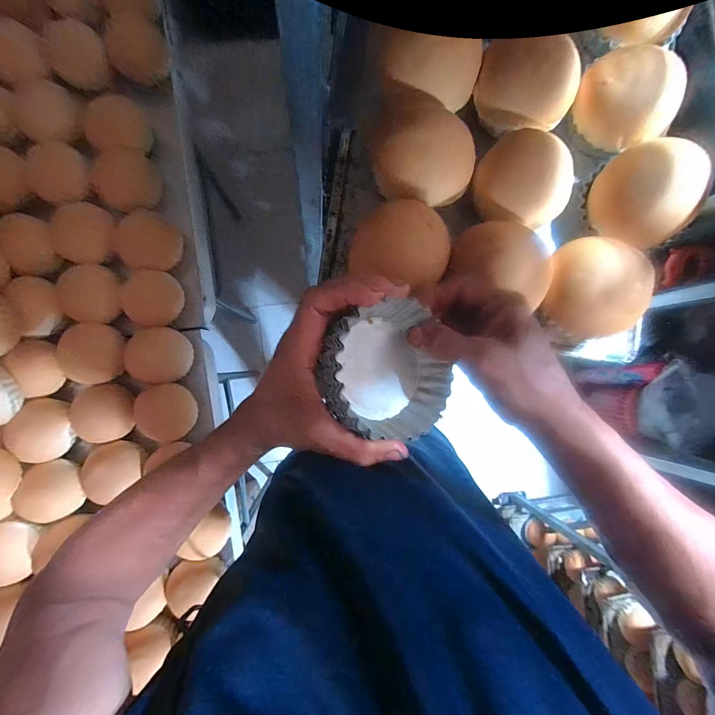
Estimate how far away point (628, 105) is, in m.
0.290
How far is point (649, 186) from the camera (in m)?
0.284
